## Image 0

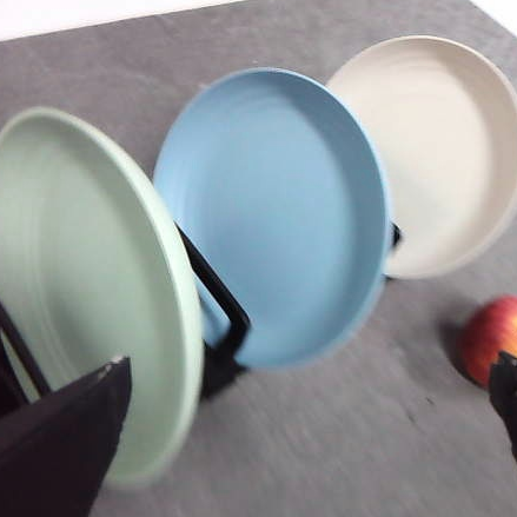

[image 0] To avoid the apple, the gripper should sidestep left.
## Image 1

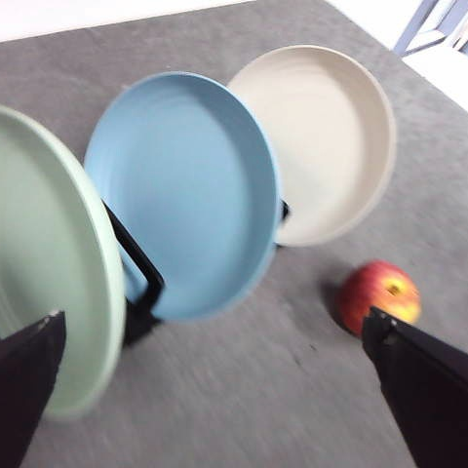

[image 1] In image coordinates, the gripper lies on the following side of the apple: left.
